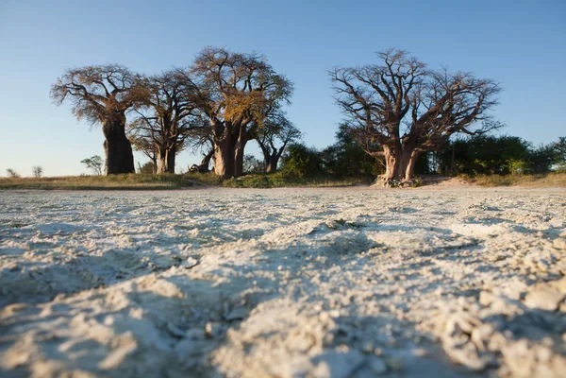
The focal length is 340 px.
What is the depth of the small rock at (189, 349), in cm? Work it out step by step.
Opposite edges: (174, 349), (202, 349)
Actual size ≈ 10.6 cm
Apparent size = 202 - 174 = 28 px
Distance = focal length * actual size / apparent size = 340 * 10.6 / 28 = 128.7 cm
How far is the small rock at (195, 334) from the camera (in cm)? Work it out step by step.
Opposite edges: (185, 333), (205, 333)
Actual size ≈ 8.1 cm
Apparent size = 205 - 185 = 20 px
Distance = focal length * actual size / apparent size = 340 * 8.1 / 20 = 137.7 cm
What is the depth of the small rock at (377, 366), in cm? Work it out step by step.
Opposite edges: (369, 365), (386, 365)
Actual size ≈ 6.0 cm
Apparent size = 386 - 369 = 17 px
Distance = focal length * actual size / apparent size = 340 * 6.0 / 17 = 120.0 cm
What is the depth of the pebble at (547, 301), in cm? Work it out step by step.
Opposite edges: (525, 295), (561, 302)
Actual size ≈ 17.3 cm
Apparent size = sqrt((561 - 525)^2 + (302 - 295)^2) = 37 px
Distance = focal length * actual size / apparent size = 340 * 17.3 / 37 = 159.0 cm
